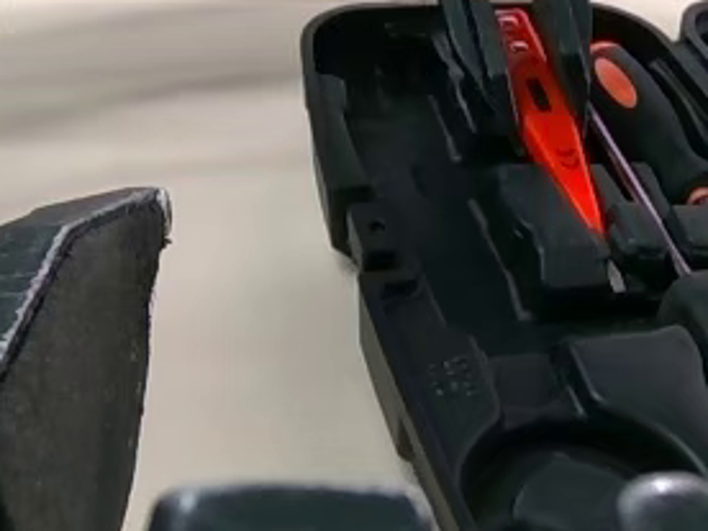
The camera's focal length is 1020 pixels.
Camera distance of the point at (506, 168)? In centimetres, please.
That's 31.0cm.
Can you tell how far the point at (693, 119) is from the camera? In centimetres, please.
Maybe 34.1cm.
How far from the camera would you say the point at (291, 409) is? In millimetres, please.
Close to 265mm.
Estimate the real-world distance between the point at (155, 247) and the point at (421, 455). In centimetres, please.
Straight line: 14.1cm.
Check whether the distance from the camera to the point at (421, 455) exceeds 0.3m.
No
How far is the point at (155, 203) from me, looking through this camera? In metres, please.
Roughly 0.099m from the viewpoint.
